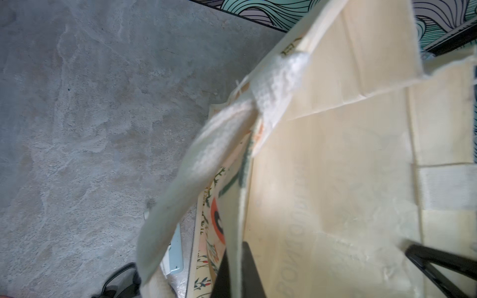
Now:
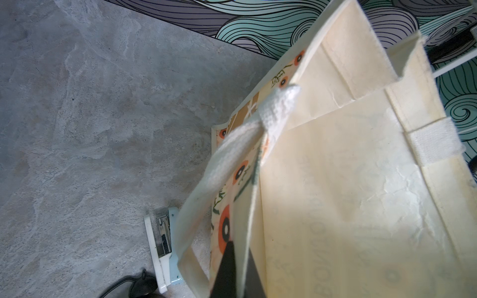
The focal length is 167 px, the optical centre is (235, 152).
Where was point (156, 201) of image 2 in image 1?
[156, 194]
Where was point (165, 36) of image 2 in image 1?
[162, 10]
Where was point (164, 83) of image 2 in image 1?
[162, 68]
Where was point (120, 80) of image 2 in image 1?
[116, 66]
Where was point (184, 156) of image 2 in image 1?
[185, 149]
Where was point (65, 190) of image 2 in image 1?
[69, 184]
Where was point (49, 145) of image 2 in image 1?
[50, 139]
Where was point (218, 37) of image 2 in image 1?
[224, 8]
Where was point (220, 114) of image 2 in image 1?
[223, 101]
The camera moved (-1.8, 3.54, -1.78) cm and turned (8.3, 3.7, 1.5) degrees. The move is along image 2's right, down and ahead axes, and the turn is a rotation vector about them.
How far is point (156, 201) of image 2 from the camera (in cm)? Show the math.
In image 1: (156, 194)
Lens distortion: small
With the camera's turn undone = (156, 194) rotated by (-8.3, -3.7, -1.5) degrees = (139, 225)
Disparity in y = 225 - 201 = 24 px
Pixels from centre = 225 - 152 = 73 px
Depth = (focal length * move down - pixels from centre * move ahead) / disparity = (167 * 3.54 - 73 * (-1.78)) / 24 = (591.18 - (-129.94)) / 24 = 721.12 / 24 = 30.0 cm
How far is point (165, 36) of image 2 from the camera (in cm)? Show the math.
In image 1: (162, 10)
Lens distortion: small, but non-square pixels can throw off triangulation
Depth by eye ~ 41.0 cm
